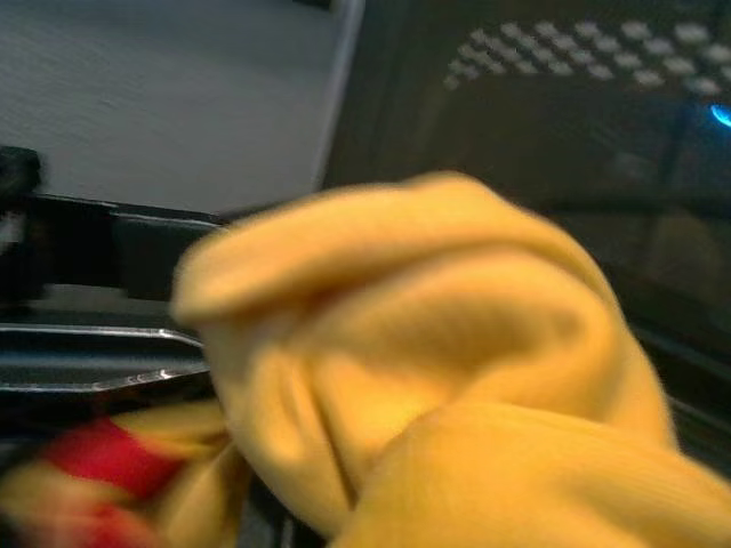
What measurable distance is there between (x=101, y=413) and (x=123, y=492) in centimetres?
1.2

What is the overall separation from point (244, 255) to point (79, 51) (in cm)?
36.7

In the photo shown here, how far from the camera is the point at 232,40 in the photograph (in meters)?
0.410

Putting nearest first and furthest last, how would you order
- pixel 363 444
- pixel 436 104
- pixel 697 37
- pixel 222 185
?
pixel 363 444 → pixel 697 37 → pixel 436 104 → pixel 222 185

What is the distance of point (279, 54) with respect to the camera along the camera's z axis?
44.5 cm

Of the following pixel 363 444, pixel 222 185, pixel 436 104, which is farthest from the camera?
pixel 222 185

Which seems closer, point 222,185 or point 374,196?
point 374,196

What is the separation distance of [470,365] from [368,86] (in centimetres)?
31.3

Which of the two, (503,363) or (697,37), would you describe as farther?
(697,37)

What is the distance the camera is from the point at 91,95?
0.350 metres

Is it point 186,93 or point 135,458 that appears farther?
point 186,93

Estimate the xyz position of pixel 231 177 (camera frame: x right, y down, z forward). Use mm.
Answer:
(-131, -89, 453)

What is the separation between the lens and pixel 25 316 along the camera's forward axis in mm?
72

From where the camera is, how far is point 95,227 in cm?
9.8

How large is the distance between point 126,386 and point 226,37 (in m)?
0.411

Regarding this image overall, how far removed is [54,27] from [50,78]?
3.3 centimetres

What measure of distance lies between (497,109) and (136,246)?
0.796 ft

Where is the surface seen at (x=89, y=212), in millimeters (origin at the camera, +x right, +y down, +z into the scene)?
(-59, -12, 99)

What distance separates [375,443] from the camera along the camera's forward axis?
2.16 inches

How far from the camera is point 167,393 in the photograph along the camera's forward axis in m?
0.073

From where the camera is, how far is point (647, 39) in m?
0.227

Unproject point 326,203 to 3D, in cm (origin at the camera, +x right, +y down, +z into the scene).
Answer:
(-0.5, -0.8, 6.0)

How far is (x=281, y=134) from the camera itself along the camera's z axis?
477 mm
